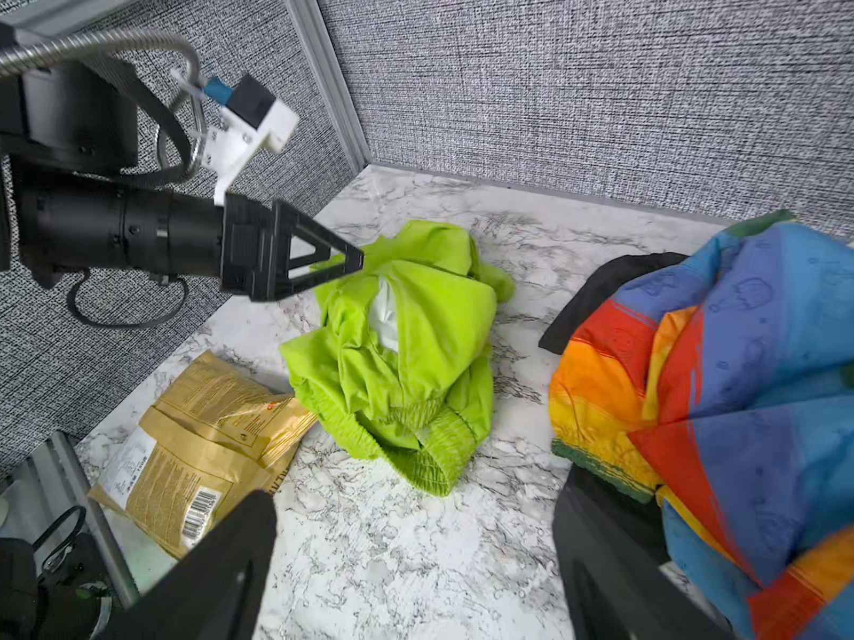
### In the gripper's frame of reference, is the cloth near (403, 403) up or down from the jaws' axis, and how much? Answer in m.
For the arm to point straight at the cloth near (403, 403), its up/down shift in the gripper's own frame is 0.125 meters down.

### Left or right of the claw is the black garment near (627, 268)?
right

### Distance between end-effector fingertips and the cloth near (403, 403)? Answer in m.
About 0.223 meters from the cloth near (403, 403).

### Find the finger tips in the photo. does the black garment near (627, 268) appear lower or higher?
The black garment near (627, 268) is higher in the photo.

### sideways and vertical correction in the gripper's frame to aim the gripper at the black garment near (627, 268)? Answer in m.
It's 0.257 meters to the right and 0.064 meters down.

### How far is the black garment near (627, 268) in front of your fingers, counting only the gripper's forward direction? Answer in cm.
The black garment near (627, 268): 33.6 centimeters.

